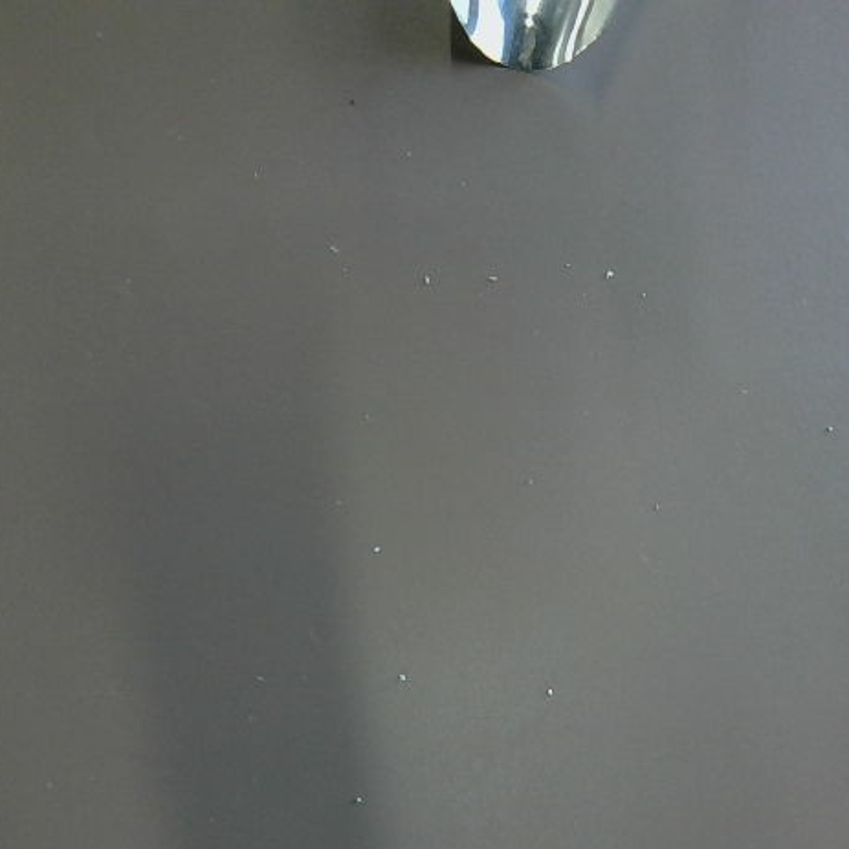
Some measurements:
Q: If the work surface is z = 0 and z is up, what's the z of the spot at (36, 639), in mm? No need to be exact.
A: 0 millimeters.
